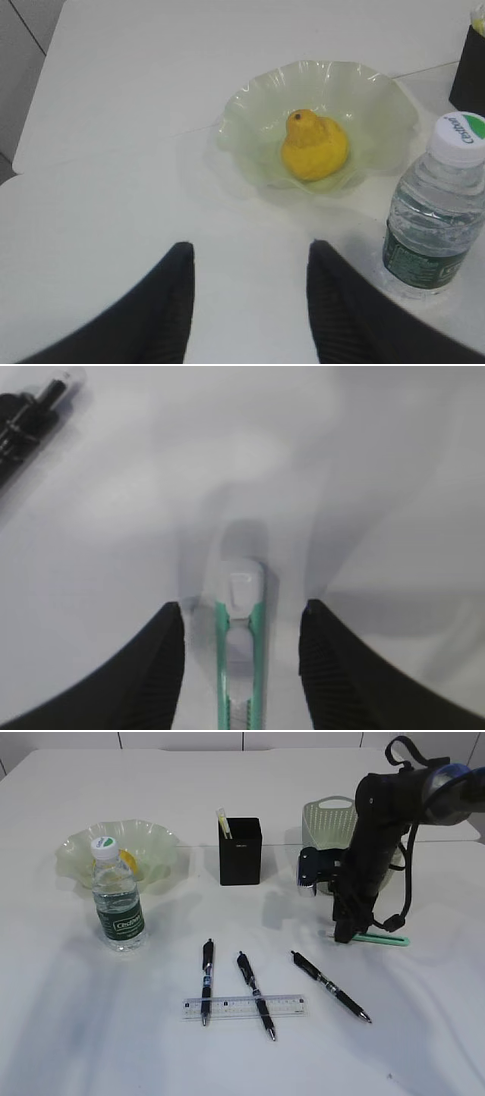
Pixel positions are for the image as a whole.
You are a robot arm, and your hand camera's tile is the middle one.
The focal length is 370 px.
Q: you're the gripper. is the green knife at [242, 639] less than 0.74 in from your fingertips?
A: Yes
